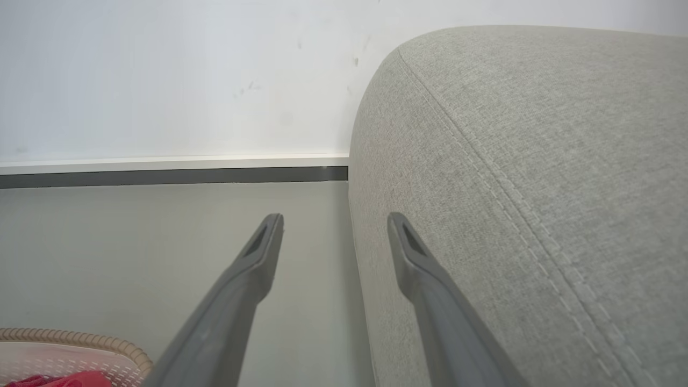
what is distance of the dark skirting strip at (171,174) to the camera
0.531 m.

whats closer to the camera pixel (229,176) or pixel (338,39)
Pixel (338,39).

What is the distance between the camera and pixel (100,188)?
0.521 m.

